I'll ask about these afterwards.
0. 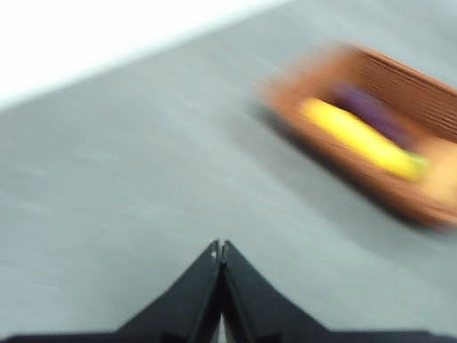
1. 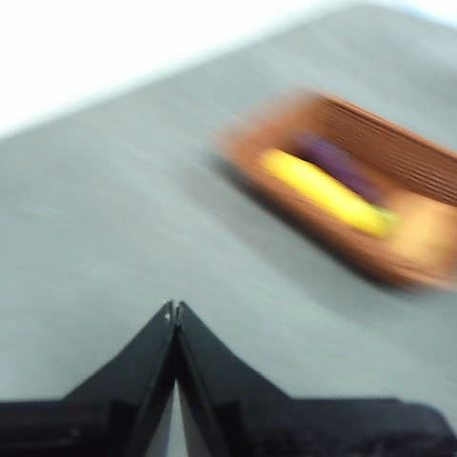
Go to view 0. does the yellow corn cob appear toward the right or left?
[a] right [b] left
[a]
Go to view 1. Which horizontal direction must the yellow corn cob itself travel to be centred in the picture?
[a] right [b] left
[b]
